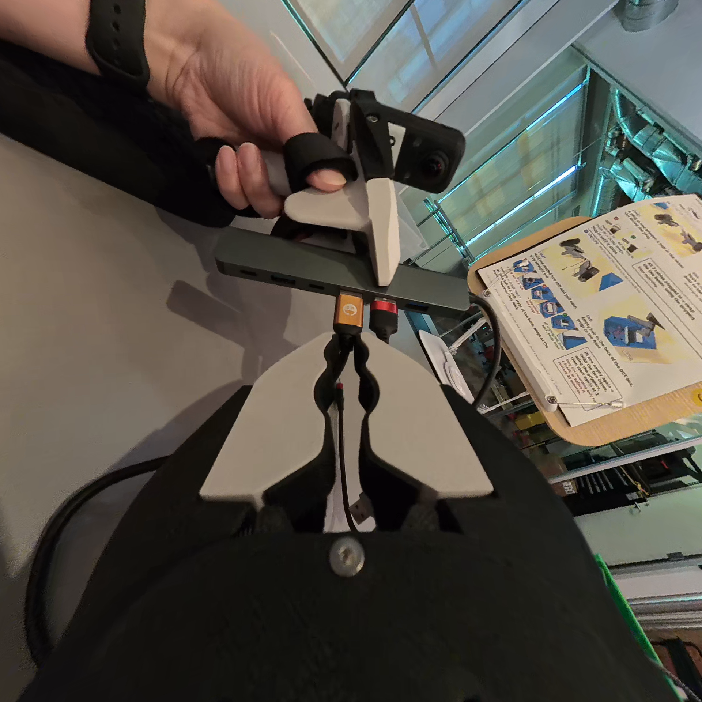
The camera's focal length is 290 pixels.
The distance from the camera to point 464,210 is 4.60 meters.
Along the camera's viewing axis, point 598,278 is 0.46 meters out.
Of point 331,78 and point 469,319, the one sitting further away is point 469,319.
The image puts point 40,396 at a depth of 0.12 meters.
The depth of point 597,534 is 3.50 meters.
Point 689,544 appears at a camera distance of 2.85 meters.
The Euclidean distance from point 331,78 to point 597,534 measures 5.51 meters.
